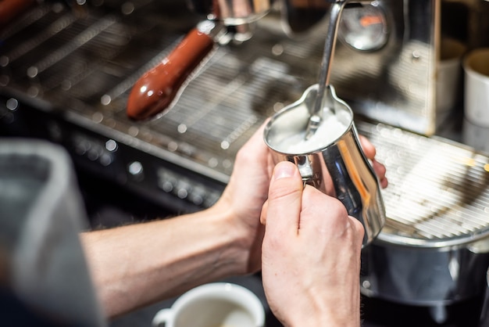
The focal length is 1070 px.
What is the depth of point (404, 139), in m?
1.072
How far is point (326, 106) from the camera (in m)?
0.858
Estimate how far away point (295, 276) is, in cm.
79.7
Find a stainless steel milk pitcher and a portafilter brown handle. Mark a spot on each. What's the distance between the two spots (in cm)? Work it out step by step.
Stainless steel milk pitcher: at (330, 156), depth: about 80.6 cm
Portafilter brown handle: at (170, 73), depth: about 90.8 cm
Gap across the image: about 14.5 cm
Depth gap = 90.8 - 80.6 = 10.2 cm
Distance = sqrt(gap across the image^2 + depth gap^2) = sqrt(14.5^2 + 10.2^2) = 17.7 cm
